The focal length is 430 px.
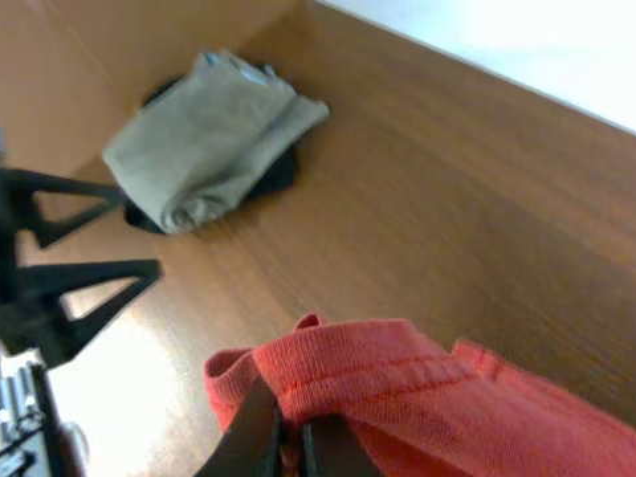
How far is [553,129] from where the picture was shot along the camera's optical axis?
0.54 meters

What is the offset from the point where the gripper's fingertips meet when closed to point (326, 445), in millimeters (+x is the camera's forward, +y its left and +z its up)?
(-33, -8, 5)

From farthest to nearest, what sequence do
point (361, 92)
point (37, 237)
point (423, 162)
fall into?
point (361, 92)
point (423, 162)
point (37, 237)

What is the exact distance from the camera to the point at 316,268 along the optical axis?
1.730ft

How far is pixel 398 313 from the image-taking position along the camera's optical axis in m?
0.47

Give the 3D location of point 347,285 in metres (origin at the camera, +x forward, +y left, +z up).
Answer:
(0.502, -0.034, -0.055)

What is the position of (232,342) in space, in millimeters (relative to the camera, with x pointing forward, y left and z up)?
(505, 102, -123)

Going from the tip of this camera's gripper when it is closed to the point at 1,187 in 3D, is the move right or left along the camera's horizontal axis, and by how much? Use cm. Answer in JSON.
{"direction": "left", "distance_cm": 18.9}

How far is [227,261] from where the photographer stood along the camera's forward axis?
0.57 m

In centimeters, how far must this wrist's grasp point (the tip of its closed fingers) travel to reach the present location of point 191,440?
42.5

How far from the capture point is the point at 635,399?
371 mm

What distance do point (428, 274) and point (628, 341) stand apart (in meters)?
0.18

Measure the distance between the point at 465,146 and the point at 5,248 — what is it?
506 millimetres

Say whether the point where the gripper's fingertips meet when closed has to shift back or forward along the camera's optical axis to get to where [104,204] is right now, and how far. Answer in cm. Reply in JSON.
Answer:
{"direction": "forward", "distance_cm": 24.8}

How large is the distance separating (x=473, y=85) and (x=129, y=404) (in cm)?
61.7

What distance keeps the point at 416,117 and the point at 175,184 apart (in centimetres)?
34.7

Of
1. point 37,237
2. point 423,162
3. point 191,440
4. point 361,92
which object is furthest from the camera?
point 361,92

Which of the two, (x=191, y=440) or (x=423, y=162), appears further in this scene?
(x=423, y=162)

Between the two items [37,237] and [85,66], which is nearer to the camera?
[37,237]

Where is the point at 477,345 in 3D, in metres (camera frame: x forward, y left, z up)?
(0.423, -0.153, -0.103)

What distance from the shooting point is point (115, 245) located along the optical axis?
655mm

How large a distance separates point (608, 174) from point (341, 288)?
1.034 feet

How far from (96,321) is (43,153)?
0.69 meters

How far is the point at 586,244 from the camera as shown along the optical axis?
1.477 feet

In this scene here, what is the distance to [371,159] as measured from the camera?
23.49 inches

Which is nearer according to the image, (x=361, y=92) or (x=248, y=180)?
(x=248, y=180)

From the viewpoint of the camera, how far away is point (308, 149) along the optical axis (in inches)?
25.32
